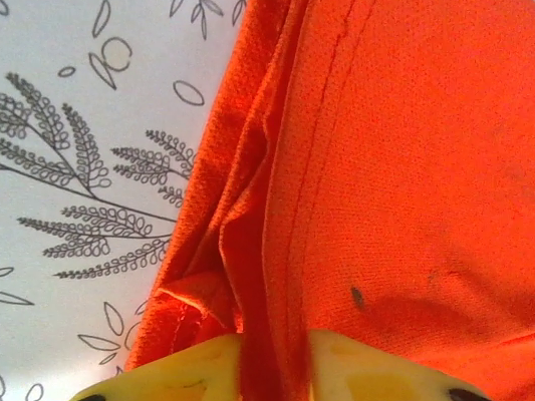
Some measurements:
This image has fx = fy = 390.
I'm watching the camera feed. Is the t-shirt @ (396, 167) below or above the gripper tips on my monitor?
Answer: Above.
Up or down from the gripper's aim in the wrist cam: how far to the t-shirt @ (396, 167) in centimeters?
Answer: Up by 2.9 cm.
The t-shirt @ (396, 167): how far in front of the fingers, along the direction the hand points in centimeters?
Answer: ~4.9 cm.
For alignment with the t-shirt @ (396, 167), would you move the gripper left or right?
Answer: Right.
